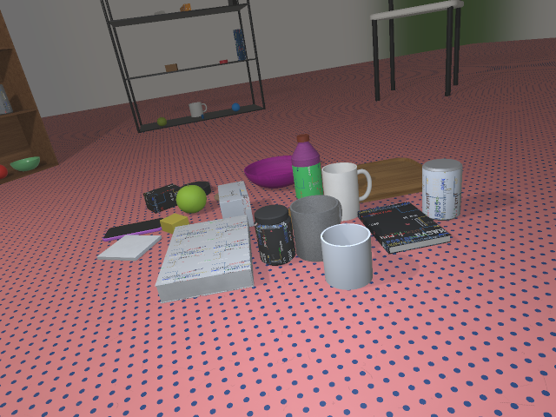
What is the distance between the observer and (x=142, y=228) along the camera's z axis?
941 millimetres

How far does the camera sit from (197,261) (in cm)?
69.0

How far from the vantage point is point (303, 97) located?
112.05 inches

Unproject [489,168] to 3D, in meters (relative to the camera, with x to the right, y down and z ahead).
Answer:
(0.552, -0.103, 0.997)

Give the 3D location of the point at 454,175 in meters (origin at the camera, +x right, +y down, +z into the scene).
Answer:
(0.339, -0.064, 0.732)

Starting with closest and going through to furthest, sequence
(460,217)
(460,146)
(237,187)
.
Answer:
(460,217)
(237,187)
(460,146)

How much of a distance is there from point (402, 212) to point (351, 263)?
272mm

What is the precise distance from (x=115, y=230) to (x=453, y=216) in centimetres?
78.2

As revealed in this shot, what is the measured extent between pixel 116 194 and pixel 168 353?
2.829 ft

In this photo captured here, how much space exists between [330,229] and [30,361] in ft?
1.62

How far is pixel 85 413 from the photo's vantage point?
0.46 m

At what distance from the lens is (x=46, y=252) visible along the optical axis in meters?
0.91

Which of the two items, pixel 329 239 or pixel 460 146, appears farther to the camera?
pixel 460 146

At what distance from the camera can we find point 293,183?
1074 millimetres

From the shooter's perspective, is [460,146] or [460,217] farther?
[460,146]

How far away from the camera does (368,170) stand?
1111 millimetres

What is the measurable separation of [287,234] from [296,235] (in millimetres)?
25

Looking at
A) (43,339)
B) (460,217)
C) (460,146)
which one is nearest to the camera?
(43,339)

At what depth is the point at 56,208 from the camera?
3.995 ft

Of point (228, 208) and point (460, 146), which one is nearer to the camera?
point (228, 208)

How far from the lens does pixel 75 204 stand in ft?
4.01

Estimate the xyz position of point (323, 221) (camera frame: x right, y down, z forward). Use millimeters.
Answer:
(80, 22, 666)

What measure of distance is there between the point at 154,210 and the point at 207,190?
16.3 centimetres
